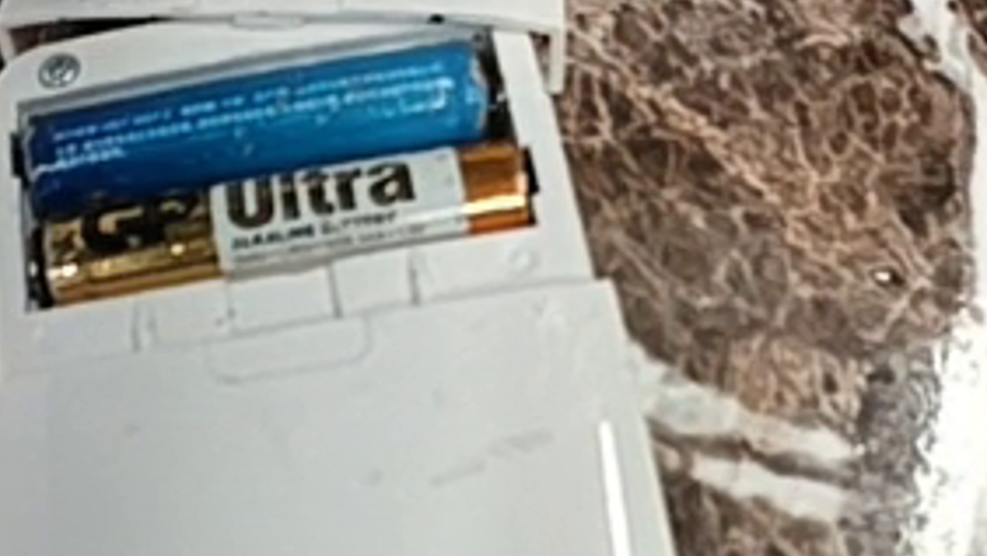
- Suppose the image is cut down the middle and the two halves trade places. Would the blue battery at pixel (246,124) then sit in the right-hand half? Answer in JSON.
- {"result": "yes"}
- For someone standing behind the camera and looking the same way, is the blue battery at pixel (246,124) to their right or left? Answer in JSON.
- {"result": "left"}
